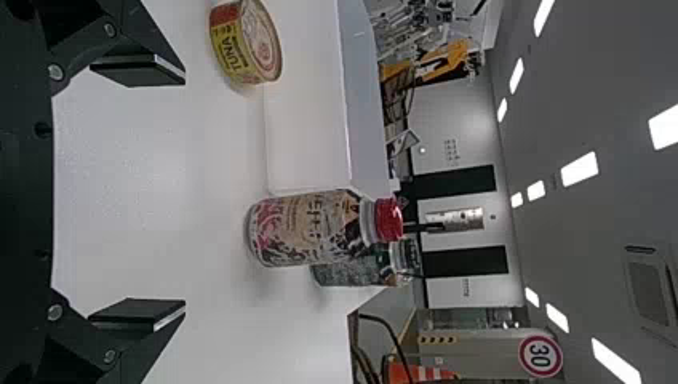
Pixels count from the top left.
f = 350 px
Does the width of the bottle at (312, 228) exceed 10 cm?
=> nope
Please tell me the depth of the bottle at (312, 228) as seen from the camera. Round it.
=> 31 cm
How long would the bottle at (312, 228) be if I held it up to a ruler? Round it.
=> 14 cm
